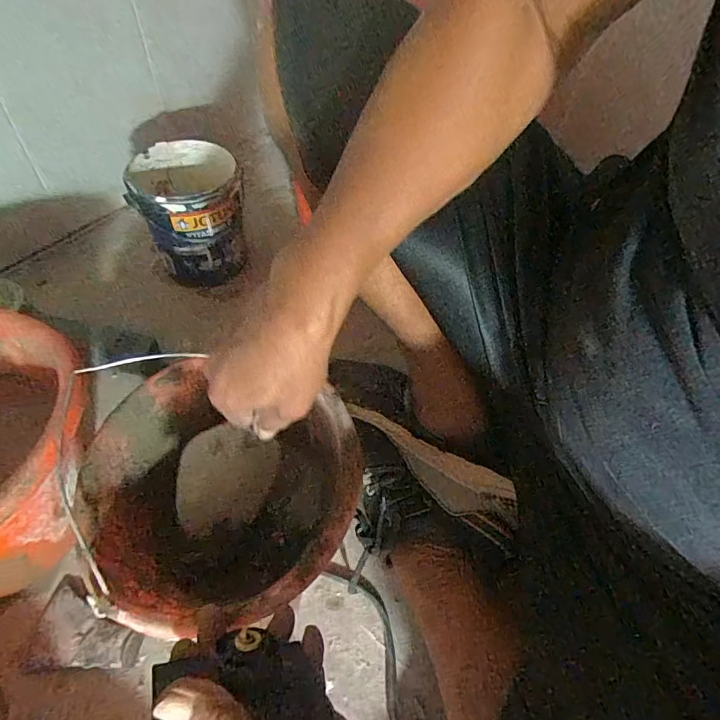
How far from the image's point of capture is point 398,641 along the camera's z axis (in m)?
0.48

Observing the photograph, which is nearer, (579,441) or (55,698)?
(579,441)

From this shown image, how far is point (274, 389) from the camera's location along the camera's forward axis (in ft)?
1.06

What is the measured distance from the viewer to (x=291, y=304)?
0.30 m

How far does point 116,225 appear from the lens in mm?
826

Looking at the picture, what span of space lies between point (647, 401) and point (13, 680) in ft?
1.88

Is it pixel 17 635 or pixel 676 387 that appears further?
pixel 17 635

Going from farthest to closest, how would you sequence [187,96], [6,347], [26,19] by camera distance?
[187,96] → [26,19] → [6,347]

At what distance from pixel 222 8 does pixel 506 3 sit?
99.6 centimetres

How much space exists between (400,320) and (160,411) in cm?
25.4

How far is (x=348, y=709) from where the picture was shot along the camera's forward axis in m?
0.44

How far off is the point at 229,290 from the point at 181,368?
0.34 meters

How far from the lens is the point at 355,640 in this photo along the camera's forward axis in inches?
18.70

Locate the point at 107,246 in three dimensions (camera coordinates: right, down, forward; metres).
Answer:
(-0.427, -0.192, 0.802)

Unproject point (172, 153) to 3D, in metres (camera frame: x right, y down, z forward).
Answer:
(-0.288, -0.316, 0.727)

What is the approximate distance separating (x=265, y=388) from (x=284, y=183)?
738mm

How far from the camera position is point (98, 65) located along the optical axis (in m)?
0.79

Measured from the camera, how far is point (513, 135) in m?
0.32

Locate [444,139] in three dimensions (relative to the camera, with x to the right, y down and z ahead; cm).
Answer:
(5.2, -13.5, 28.9)

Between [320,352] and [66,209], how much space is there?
27.08 inches

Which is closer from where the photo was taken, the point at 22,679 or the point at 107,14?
the point at 22,679

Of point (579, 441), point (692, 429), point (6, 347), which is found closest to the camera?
point (692, 429)

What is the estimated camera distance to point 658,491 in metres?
0.24
